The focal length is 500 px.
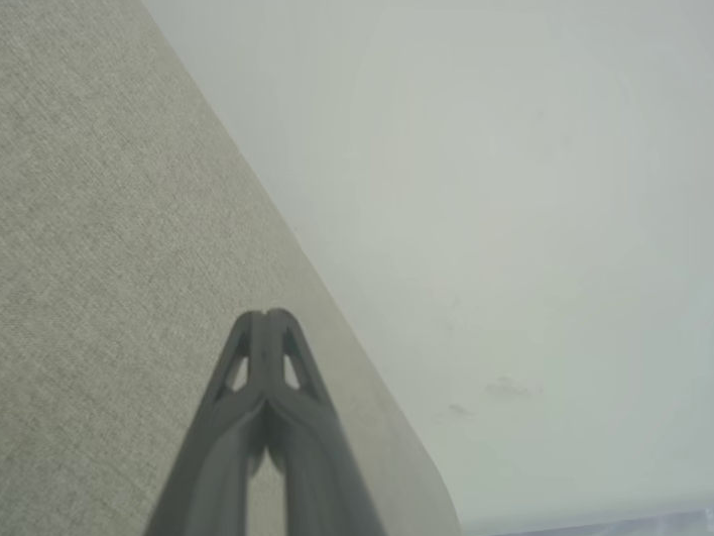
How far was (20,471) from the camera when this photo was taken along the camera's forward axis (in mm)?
142

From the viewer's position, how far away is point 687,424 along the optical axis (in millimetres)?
968

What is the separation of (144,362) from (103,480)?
0.180ft

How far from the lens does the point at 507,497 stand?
43.78 inches

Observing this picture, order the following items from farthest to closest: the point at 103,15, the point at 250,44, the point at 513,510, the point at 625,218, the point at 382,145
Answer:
the point at 513,510 → the point at 625,218 → the point at 382,145 → the point at 250,44 → the point at 103,15

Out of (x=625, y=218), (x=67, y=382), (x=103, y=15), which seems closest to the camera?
(x=67, y=382)

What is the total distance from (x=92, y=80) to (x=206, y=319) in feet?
0.467

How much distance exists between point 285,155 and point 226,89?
0.110 m

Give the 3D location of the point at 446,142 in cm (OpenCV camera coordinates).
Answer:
(10.8, -15.5, 64.2)

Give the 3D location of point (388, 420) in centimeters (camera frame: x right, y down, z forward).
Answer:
(3.1, 15.4, 50.4)

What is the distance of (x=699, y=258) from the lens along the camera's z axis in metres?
0.761

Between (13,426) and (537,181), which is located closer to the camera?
(13,426)

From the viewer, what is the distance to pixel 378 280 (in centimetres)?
76.7

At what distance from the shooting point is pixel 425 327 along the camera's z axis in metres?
0.826

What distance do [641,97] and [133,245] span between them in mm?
616

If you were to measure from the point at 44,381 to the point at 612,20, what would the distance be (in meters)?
0.640

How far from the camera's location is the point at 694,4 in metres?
0.569

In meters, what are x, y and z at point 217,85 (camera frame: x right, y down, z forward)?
(-0.170, -0.223, 0.591)

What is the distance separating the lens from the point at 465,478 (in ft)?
3.520

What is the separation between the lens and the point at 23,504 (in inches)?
5.52

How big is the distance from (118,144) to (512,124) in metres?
0.505

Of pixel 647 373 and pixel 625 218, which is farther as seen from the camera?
pixel 647 373

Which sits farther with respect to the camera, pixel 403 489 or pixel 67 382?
pixel 403 489
